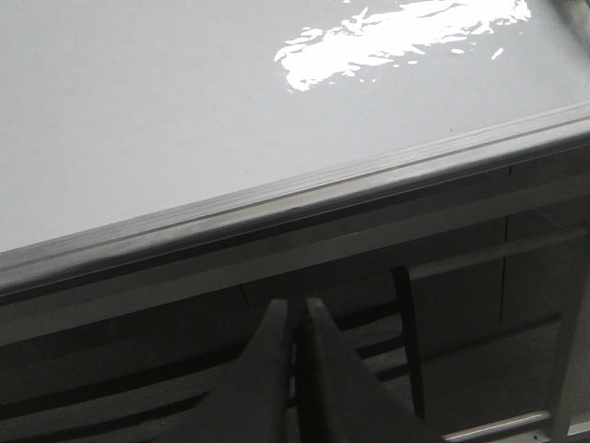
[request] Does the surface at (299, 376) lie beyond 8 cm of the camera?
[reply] yep
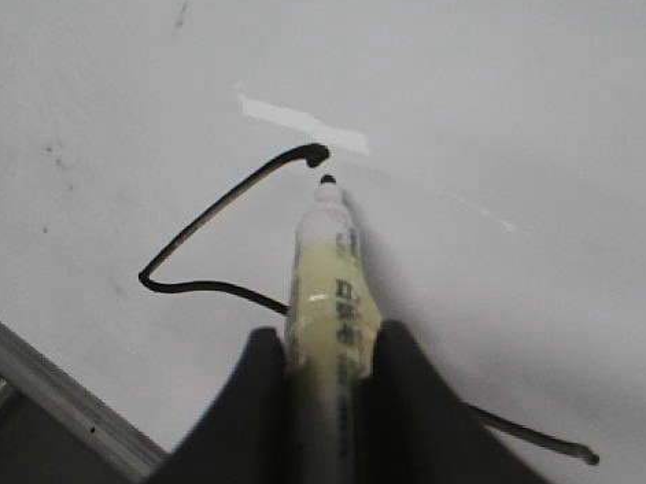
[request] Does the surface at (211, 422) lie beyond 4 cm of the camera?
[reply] yep
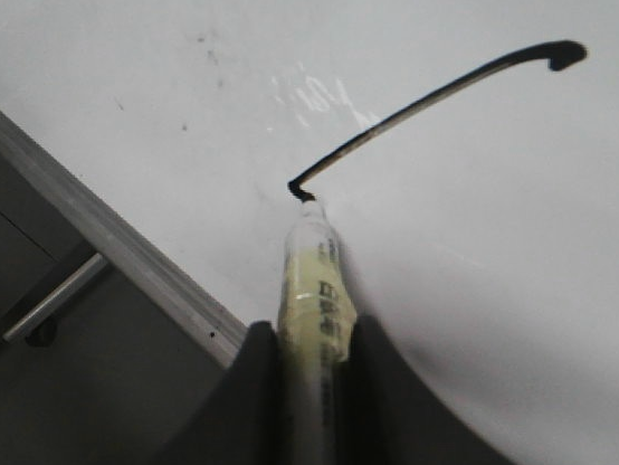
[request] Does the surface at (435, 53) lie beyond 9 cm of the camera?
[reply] yep
